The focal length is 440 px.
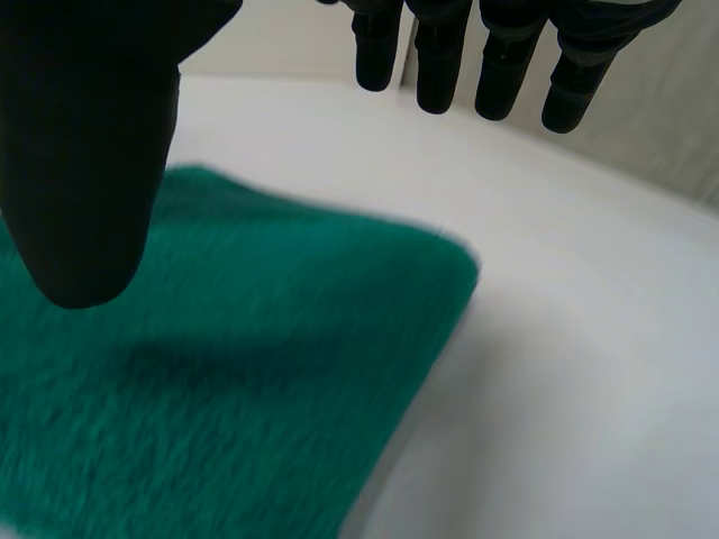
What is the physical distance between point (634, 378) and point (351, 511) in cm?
17.2

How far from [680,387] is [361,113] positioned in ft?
1.68

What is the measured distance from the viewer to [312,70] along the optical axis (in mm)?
794

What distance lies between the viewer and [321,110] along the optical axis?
60.1 cm

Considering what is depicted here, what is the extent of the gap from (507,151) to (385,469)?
52.2 cm

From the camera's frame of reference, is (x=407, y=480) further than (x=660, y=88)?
No

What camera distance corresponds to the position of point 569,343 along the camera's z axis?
0.25m

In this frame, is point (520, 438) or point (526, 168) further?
point (526, 168)

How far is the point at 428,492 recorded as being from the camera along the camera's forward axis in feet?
0.54

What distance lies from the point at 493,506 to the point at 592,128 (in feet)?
2.06

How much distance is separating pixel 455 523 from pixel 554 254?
0.799 feet

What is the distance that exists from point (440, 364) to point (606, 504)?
8.6 centimetres

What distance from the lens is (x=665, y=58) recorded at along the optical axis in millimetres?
552

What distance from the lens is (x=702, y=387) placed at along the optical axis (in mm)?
237

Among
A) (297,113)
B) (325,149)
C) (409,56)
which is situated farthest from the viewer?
(409,56)

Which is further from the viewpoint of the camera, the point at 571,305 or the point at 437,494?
the point at 571,305

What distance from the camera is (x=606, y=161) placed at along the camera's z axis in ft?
2.08

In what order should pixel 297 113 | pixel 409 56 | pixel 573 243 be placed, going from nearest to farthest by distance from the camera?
pixel 573 243 → pixel 297 113 → pixel 409 56

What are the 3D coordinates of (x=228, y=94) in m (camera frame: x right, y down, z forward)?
(-0.171, -0.230, 0.593)

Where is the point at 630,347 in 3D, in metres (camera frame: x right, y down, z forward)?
(0.161, 0.048, 0.256)

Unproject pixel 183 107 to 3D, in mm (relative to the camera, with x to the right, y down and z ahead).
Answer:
(-200, -185, 513)

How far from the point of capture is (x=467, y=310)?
0.26 meters

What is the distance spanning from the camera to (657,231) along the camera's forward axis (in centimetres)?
43.1
